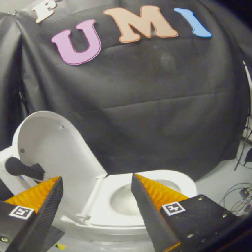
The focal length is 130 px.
What distance is the toilet lid seen at (56, 154) from the camera at? Answer in a sentence. Answer: Along the camera's viewing axis, the toilet lid seen at (56, 154) is 412mm out.
What distance is point (79, 176) from the camera at? Answer in a sentence. Answer: Along the camera's viewing axis, point (79, 176) is 475mm out.
What distance is the black cloth wall seen at (142, 110) from the camera at? Answer in a sentence. Answer: Along the camera's viewing axis, the black cloth wall seen at (142, 110) is 727mm out.
What distance is the seat seen at (113, 191) from the camera at? Answer in a sentence. Answer: Along the camera's viewing axis, the seat seen at (113, 191) is 504mm out.
